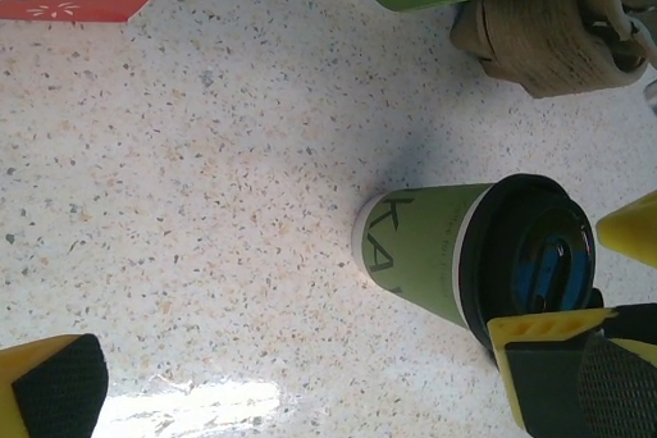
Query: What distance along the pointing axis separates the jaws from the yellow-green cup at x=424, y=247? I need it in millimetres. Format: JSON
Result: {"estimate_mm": 142}
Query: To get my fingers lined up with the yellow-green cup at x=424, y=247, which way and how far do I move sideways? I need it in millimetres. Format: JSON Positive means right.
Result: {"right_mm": 41}
